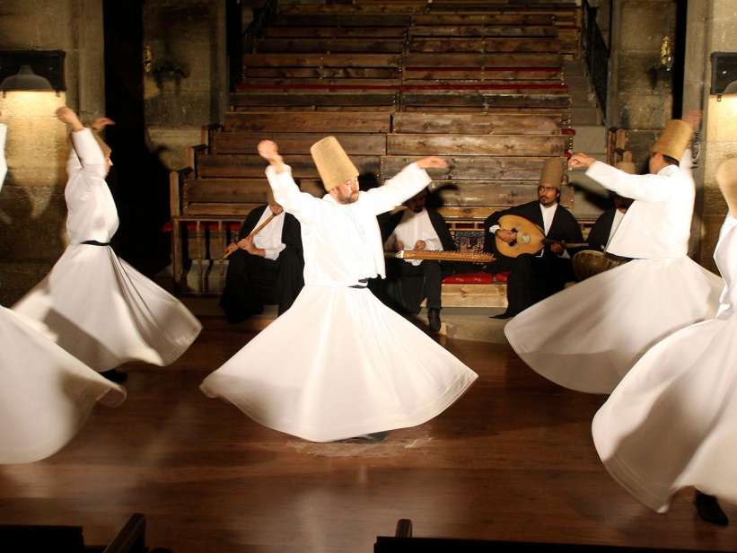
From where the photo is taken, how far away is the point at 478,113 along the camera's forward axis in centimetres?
1109

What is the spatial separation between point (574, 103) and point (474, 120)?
2.53 metres

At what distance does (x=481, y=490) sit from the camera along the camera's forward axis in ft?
15.9

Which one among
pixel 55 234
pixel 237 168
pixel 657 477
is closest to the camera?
pixel 657 477

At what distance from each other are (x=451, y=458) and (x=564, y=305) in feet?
6.10

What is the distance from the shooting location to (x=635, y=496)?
4421 mm

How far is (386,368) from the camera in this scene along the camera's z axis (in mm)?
5388

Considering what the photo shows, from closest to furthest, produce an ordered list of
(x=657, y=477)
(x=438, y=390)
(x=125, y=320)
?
1. (x=657, y=477)
2. (x=438, y=390)
3. (x=125, y=320)

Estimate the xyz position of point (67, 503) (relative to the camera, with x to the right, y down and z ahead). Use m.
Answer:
(-1.41, 1.06, 4.66)

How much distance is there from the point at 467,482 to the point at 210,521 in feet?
4.26

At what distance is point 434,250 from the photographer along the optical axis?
8537mm

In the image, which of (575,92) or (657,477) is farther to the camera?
(575,92)

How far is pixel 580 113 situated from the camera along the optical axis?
12391 mm

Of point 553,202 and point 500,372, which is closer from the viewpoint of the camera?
point 500,372

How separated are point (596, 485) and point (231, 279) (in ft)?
14.7

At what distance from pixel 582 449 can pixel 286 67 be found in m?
8.87

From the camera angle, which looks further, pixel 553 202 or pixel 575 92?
pixel 575 92

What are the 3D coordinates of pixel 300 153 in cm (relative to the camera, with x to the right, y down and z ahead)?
(-74, -134, 1087)

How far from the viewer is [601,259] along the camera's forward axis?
770 cm

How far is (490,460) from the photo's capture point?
529 centimetres

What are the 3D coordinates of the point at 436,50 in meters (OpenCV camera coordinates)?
(0.92, -3.04, 13.45)

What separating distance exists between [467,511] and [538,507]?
337 millimetres

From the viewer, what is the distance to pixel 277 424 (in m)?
5.37
